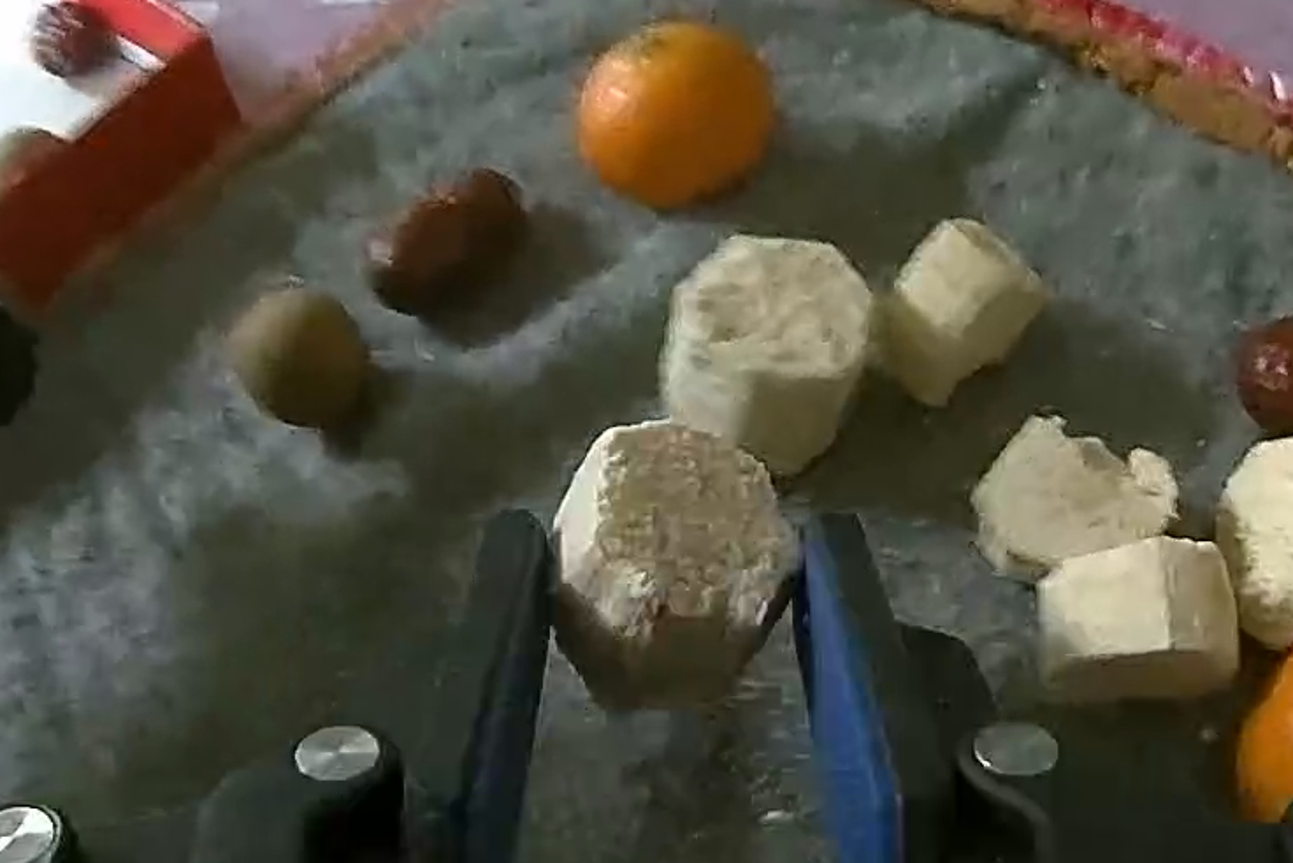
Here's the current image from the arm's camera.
<question>camera frame: the location of the pale hexagonal chunk @ (675,549) relative to the grey mat tray @ (90,605), as left/right, up/down, forward/back distances?
a: 9.1 centimeters right, 2.4 centimeters down, 4.1 centimeters back b: 9.1 centimeters left, 2.4 centimeters down, 4.1 centimeters back c: 9.1 centimeters left, 2.4 centimeters up, 4.1 centimeters back d: 9.1 centimeters right, 2.4 centimeters up, 4.1 centimeters back</question>
<answer>d</answer>
<question>Is the pale hexagonal chunk @ (675,549) narrow enough for fingers limited to a 4 centimeters opening?
a: No b: Yes</question>
<answer>b</answer>
